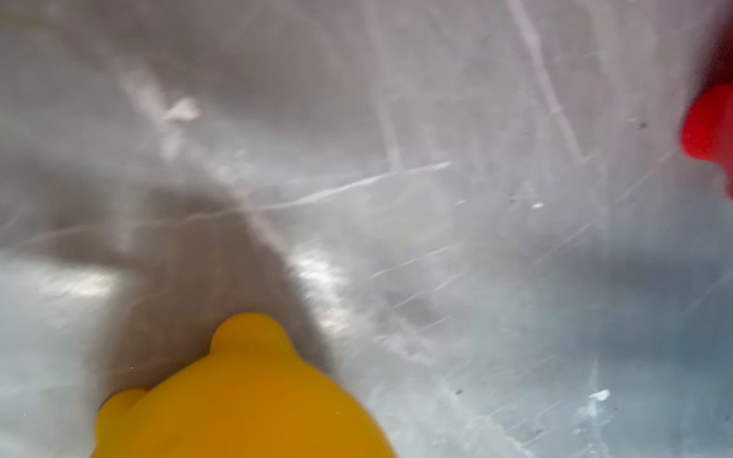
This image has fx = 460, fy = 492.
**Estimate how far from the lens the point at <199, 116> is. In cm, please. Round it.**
13

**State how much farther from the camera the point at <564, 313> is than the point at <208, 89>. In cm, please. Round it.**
10

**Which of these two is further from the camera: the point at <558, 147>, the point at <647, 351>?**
point at <647, 351>

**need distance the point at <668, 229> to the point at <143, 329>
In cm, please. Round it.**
23

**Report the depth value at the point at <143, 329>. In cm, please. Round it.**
14

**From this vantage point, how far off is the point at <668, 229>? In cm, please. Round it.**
23

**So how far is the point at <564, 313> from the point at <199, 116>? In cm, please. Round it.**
18

